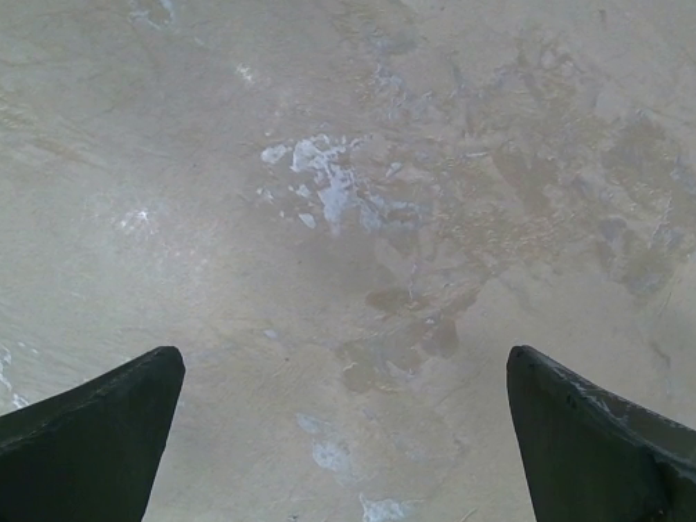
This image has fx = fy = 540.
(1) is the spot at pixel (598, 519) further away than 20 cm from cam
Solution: no
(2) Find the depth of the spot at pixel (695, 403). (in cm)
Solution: roughly 27.4 cm
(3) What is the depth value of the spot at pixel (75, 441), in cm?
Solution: roughly 9.5 cm
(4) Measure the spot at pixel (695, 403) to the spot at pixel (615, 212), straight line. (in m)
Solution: roughly 0.111 m
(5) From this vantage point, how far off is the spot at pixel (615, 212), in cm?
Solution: roughly 27.0 cm
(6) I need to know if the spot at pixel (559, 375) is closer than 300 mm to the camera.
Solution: yes
